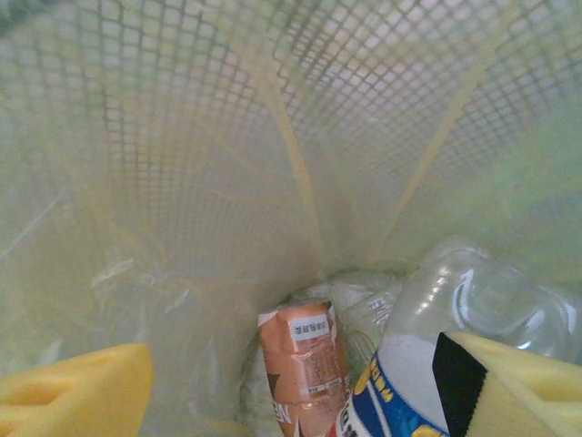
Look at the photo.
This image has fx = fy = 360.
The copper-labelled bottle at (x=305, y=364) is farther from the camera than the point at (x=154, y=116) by 15 cm.
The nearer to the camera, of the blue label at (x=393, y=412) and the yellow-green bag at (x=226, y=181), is the yellow-green bag.
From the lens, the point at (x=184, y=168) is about 10 cm away.
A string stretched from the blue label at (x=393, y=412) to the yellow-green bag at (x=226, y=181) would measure 12 cm.
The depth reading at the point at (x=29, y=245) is 9 cm.
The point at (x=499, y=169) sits 11 cm from the camera.
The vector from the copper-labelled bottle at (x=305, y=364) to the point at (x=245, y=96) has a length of 19 cm.
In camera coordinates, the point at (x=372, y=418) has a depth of 15 cm.
